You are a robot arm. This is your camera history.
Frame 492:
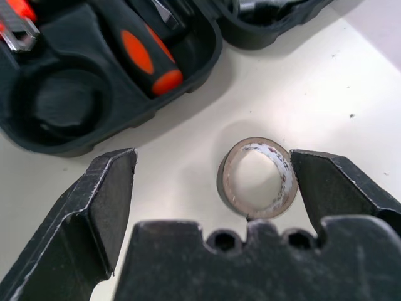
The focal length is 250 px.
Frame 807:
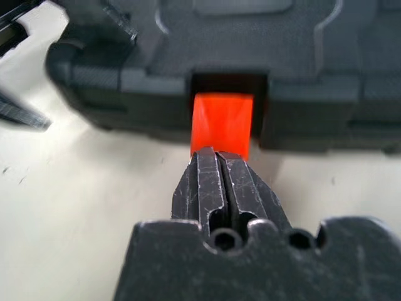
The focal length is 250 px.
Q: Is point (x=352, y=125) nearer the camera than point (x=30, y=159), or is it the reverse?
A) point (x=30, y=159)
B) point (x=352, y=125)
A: B
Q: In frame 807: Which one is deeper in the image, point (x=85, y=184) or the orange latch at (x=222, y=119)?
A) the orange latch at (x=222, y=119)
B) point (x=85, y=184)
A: B
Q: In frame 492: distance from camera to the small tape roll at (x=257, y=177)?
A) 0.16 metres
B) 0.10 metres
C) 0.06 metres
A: A
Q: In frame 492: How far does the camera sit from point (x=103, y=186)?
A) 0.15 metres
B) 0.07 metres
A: B
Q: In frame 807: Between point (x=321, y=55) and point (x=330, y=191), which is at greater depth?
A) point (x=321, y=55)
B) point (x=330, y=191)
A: B
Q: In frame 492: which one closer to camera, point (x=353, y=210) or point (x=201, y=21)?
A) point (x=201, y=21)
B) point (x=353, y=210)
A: B
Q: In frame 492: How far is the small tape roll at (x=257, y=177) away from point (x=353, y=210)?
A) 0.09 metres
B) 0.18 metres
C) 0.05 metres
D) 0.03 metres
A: A
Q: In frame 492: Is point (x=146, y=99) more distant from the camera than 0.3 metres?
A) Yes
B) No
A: B
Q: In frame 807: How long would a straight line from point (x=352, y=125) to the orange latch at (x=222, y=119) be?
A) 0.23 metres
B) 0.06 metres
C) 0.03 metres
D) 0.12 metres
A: B
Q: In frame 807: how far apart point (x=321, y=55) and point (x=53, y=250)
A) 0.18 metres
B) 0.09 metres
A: A
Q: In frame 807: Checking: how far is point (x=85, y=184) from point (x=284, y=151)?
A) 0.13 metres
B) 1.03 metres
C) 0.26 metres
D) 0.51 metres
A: A
